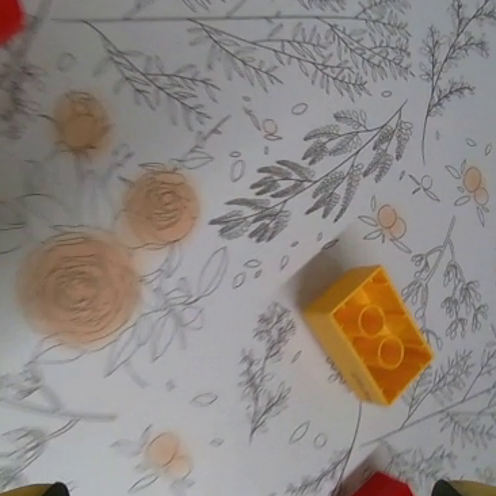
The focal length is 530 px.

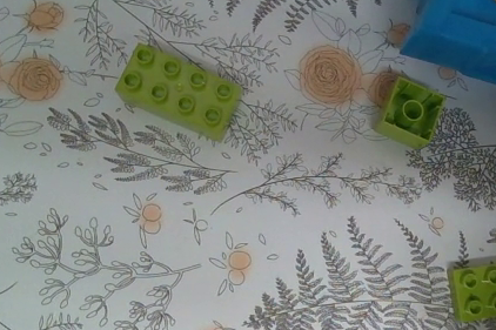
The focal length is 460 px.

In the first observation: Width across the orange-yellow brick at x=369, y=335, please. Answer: 3.6 centimetres
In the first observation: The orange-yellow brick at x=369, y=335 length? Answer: 5.1 centimetres
